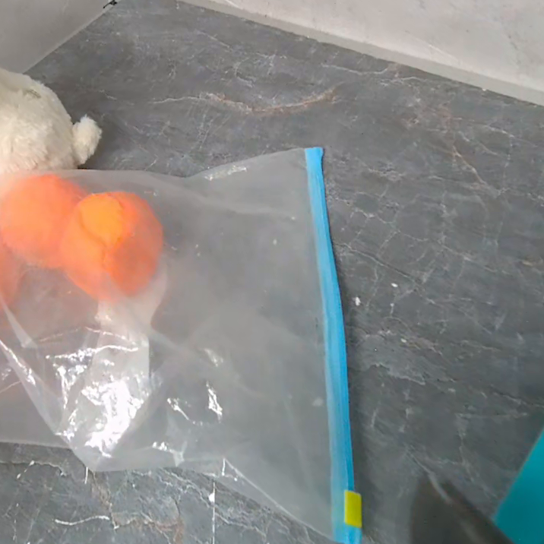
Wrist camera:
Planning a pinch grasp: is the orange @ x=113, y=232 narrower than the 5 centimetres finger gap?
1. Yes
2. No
2
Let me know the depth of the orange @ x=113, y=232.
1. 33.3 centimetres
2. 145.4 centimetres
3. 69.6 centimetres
1
